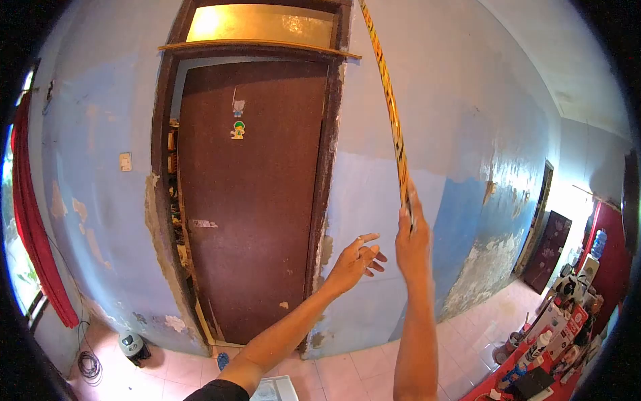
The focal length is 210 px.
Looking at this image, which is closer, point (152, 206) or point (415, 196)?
point (415, 196)

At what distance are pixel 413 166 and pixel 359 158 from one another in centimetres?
27.5

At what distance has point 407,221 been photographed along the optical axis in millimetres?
335

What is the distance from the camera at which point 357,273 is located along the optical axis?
1.193ft

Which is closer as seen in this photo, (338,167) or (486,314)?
(338,167)

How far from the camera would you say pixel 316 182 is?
953 mm

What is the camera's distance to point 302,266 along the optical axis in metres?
1.103

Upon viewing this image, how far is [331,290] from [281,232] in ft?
2.369

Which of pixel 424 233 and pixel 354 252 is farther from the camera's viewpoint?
pixel 354 252

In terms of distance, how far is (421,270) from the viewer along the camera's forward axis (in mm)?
285

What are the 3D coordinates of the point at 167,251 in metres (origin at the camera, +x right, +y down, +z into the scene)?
(-0.750, 0.249, 0.797)

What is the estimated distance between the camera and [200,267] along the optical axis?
3.594 ft

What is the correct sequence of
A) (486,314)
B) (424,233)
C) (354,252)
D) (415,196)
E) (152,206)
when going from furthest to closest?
(486,314), (152,206), (354,252), (415,196), (424,233)

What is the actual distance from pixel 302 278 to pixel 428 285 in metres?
0.944

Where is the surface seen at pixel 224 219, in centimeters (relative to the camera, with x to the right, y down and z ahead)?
(-51.5, 10.1, 102.9)

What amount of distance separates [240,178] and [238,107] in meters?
0.349

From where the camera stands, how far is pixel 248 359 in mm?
284

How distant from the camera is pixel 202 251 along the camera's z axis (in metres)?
1.079

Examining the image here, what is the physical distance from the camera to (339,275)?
0.367 meters

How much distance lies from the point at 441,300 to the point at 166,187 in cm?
211.5

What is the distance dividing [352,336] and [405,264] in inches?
54.67

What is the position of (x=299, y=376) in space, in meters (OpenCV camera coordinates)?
(-0.157, 1.311, 1.136)

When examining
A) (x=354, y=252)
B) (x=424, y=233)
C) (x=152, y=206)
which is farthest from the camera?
(x=152, y=206)
